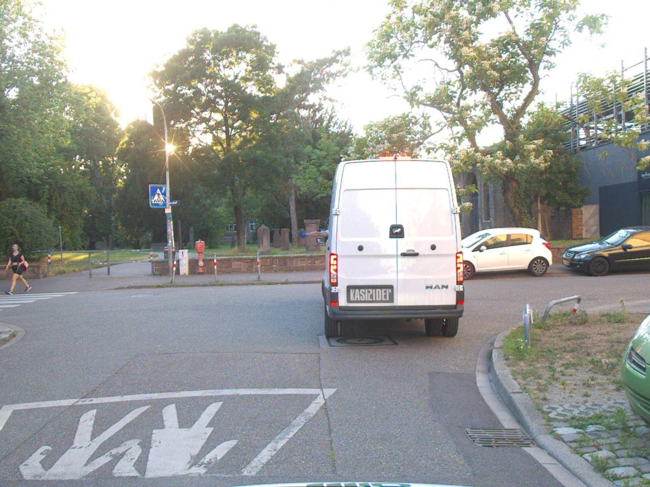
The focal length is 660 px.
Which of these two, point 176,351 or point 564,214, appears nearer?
point 176,351

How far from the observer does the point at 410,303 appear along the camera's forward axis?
9.05 metres

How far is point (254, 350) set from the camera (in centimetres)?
893

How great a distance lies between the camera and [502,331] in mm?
10649

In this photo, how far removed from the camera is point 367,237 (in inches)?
359

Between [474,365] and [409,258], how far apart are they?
1713mm

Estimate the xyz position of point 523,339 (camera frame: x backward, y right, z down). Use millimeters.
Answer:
(-7754, 2346, 1085)

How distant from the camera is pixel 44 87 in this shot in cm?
3253

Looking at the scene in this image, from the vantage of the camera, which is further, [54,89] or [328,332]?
[54,89]

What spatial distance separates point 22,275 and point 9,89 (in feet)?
31.3

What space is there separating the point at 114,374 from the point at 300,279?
15.2m

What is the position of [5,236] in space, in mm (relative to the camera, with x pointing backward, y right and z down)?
(-26641, -12988, -278)

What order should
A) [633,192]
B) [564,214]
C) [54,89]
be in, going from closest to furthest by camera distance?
[54,89]
[633,192]
[564,214]

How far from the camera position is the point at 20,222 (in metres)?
26.3

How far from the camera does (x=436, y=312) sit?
29.3 ft

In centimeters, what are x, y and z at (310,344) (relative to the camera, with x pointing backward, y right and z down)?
(-954, -21, 140)

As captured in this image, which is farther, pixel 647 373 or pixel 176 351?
pixel 176 351

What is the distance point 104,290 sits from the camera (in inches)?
847

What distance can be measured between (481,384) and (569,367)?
1.00m

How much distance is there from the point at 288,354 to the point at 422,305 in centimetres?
195

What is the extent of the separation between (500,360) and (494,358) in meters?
0.72

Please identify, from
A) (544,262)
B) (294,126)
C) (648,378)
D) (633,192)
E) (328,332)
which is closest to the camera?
(648,378)

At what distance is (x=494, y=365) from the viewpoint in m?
7.91
